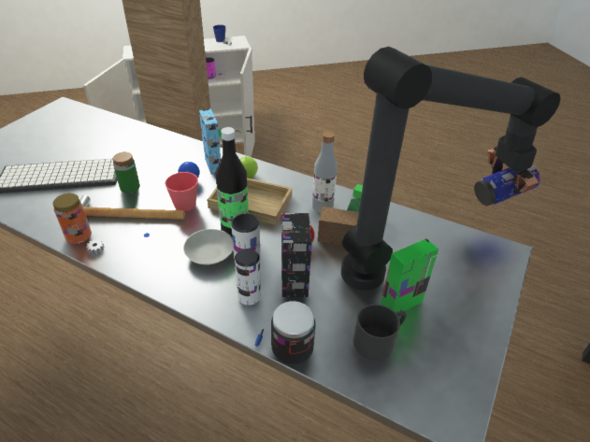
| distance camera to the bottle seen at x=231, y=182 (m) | 1.12 |
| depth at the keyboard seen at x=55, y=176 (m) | 1.41 |
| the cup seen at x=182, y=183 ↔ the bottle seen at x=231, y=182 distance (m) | 0.28 |
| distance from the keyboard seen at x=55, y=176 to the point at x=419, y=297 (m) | 1.09 |
